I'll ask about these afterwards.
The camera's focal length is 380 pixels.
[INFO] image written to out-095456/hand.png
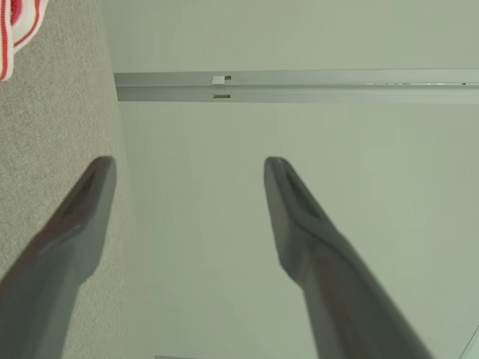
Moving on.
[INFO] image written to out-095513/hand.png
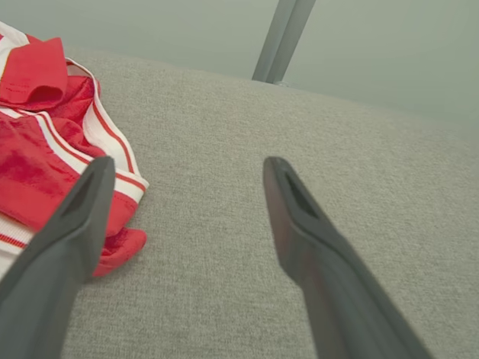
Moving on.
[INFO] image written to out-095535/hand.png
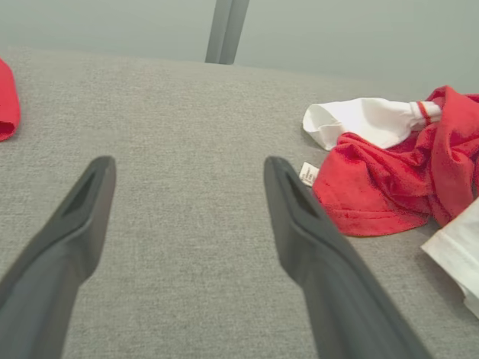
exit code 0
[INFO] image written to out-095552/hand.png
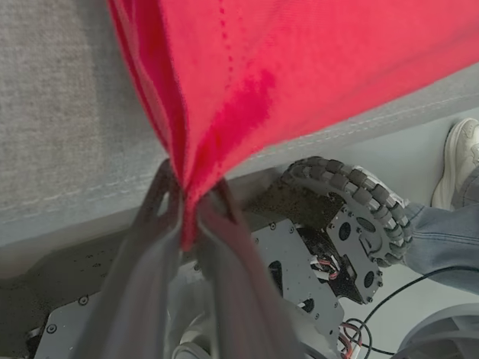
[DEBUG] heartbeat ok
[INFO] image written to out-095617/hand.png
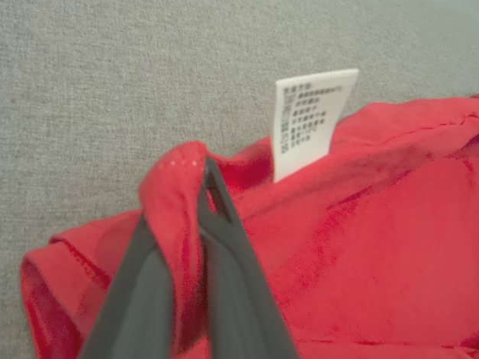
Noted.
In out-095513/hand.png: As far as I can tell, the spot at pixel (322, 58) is 0.794 m from the camera.
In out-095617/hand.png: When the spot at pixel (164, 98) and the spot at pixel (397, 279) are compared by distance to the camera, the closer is the spot at pixel (164, 98).
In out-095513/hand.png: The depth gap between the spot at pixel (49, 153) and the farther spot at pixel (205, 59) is 0.545 m.
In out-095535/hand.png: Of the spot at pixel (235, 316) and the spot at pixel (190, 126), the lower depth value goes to the spot at pixel (235, 316).
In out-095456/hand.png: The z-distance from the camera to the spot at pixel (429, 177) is 0.887 m.
